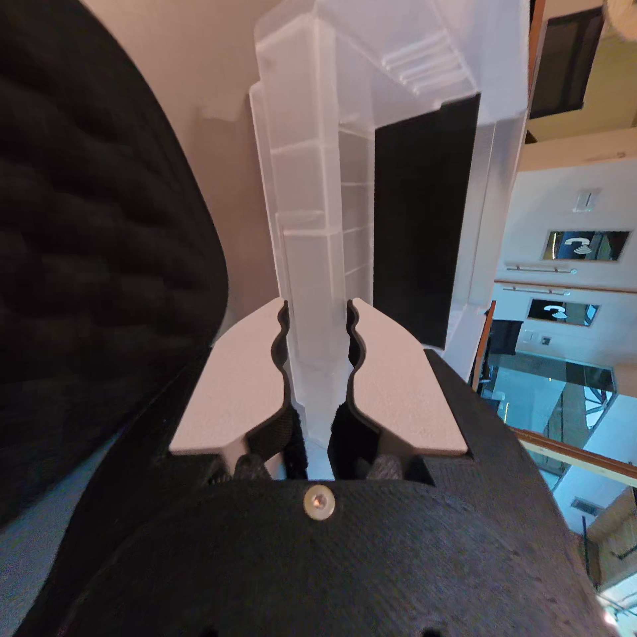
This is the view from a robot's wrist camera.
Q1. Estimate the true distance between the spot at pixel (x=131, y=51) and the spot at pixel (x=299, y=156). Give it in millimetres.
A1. around 61 millimetres

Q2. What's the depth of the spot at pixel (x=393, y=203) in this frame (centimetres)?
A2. around 21.4 centimetres

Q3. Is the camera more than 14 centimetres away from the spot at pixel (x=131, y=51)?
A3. no

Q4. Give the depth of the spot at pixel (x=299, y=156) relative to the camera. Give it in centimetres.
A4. around 10.6 centimetres

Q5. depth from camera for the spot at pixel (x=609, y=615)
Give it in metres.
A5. around 4.639 metres

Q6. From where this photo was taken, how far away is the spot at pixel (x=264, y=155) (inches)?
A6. around 5.0 inches

